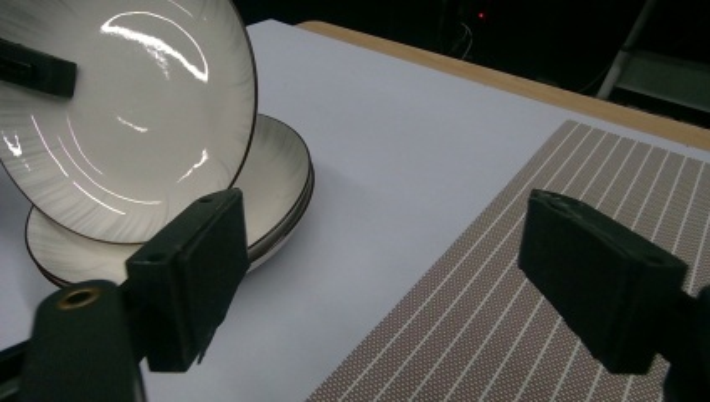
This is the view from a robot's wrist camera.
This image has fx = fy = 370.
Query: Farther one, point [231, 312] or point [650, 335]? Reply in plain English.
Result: Point [231, 312] lies farther out.
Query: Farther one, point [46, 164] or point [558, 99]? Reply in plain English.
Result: Point [558, 99] lies farther out.
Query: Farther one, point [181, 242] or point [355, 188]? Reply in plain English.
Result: Point [355, 188] lies farther out.
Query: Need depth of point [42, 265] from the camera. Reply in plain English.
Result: About 19.2 cm from the camera.
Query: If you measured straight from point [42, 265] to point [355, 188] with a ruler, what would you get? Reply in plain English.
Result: 20.0 cm
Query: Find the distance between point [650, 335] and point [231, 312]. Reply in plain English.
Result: Just about 19.7 cm.
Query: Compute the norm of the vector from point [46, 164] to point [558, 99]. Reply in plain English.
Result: ~49.1 cm
